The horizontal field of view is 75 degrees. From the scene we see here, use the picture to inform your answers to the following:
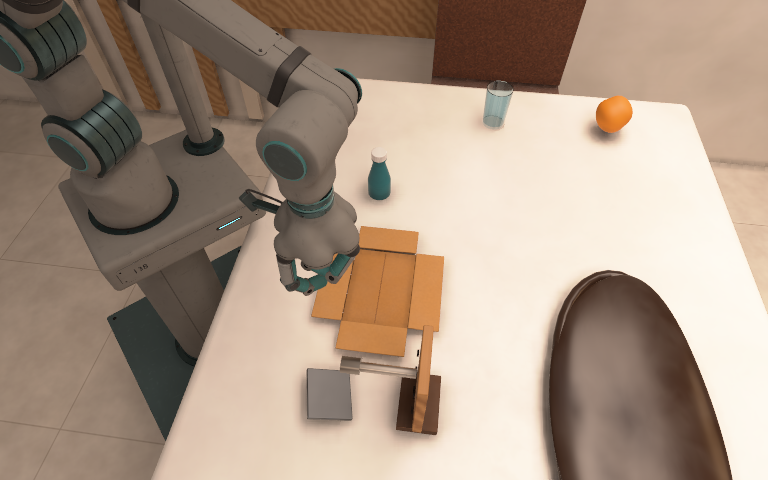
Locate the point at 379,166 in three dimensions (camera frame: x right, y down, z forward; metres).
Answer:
(-0.010, -0.164, 1.119)

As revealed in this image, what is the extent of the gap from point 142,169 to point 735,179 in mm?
2493

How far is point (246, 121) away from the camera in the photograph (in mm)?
2568

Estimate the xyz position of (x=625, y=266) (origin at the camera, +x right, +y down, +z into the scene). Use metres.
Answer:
(0.517, 0.057, 1.074)

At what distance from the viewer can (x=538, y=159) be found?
4.194ft

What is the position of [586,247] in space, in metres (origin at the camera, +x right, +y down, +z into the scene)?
(0.446, 0.017, 1.105)

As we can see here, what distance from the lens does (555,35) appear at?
1.737m

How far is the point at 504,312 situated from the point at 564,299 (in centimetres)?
13.0

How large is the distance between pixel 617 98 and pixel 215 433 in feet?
3.905

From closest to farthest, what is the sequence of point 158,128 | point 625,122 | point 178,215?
point 178,215, point 625,122, point 158,128

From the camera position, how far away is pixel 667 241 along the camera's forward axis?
1.116 metres

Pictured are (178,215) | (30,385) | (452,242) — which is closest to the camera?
(178,215)

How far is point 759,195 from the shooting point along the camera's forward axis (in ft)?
7.388

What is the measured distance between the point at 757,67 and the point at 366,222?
1862mm

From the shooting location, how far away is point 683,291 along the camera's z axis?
3.397ft

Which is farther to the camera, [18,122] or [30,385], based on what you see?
[18,122]

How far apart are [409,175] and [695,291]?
671 millimetres

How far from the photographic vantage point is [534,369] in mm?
931

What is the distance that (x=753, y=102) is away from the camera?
2117 mm

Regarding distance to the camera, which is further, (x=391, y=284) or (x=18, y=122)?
(x=18, y=122)

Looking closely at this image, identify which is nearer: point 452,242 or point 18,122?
point 452,242

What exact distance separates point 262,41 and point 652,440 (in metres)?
0.822

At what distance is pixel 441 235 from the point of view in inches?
44.33
